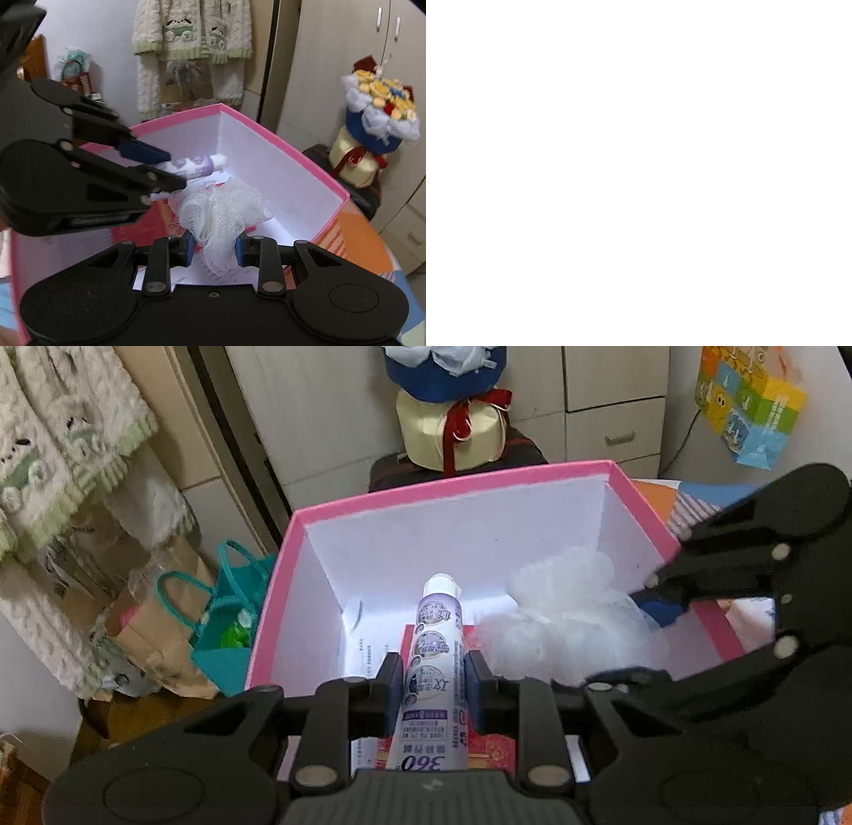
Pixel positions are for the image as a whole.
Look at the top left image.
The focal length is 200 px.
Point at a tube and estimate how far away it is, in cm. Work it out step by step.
Location: (197, 165)
Edges: (189, 158), (193, 179)
Span in the image = √((193 − 189)² + (179 − 158)²) = 21 px
True span ≈ 2.0 cm
Distance = focal length × true span / span in the image = 200 × 2.0 / 21 = 19.0 cm
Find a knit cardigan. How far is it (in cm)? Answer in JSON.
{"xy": [191, 34], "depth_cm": 64.1}
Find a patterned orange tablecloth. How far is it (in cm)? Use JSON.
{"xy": [354, 239], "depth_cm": 25.0}
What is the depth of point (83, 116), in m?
0.111
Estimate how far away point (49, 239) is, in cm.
16.9
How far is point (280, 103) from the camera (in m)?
0.918
